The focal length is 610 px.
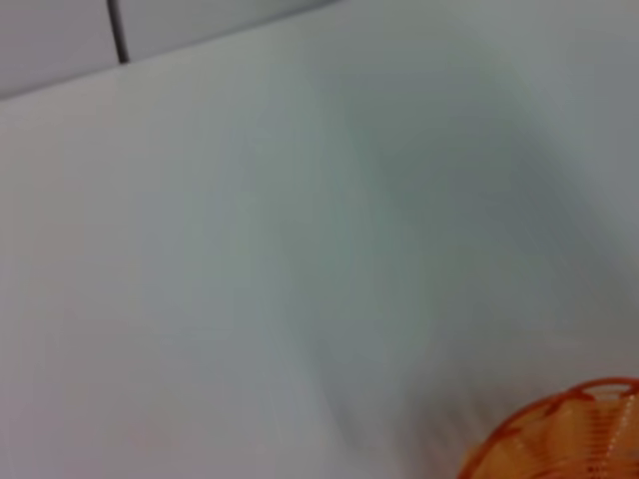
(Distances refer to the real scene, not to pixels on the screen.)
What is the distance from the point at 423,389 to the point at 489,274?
0.07 m

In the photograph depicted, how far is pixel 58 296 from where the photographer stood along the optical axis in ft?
0.86

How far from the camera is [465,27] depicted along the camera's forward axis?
36.3 cm

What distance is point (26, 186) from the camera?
0.28 m

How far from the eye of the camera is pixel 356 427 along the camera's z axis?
0.846 ft

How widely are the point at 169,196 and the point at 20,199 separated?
2.58 inches

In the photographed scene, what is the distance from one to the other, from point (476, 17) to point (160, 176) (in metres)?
0.21

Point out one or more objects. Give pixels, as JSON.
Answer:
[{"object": "basket", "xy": [564, 434]}]

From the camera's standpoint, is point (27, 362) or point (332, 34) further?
point (332, 34)

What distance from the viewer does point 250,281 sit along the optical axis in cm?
27.8

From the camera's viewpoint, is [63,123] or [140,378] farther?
[63,123]

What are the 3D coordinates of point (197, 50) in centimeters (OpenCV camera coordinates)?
(-6.2, -10.4, 32.9)

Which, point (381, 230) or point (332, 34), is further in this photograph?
point (332, 34)

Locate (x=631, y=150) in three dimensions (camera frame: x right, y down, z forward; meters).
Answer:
(0.177, -0.051, 0.341)

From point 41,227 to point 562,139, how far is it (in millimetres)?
271

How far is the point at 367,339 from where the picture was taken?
0.27 metres

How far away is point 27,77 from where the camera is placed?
0.30 m

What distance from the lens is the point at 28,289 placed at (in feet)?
0.86
